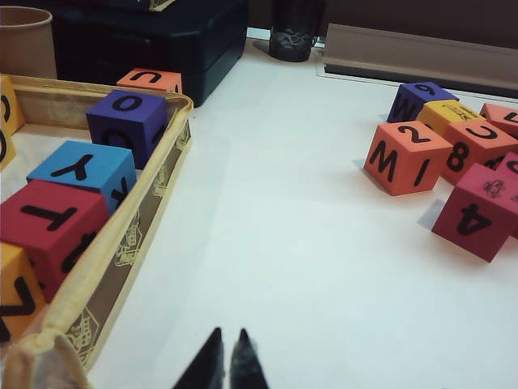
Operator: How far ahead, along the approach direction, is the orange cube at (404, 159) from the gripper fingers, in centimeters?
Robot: The orange cube at (404, 159) lies ahead of the gripper tips, along the gripper axis, by 24.1 cm.
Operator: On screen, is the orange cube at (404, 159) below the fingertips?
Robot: No.
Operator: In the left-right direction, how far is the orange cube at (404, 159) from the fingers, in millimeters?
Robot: Lining my fingers up with the orange cube at (404, 159) takes a sideways move of 131 mm right.
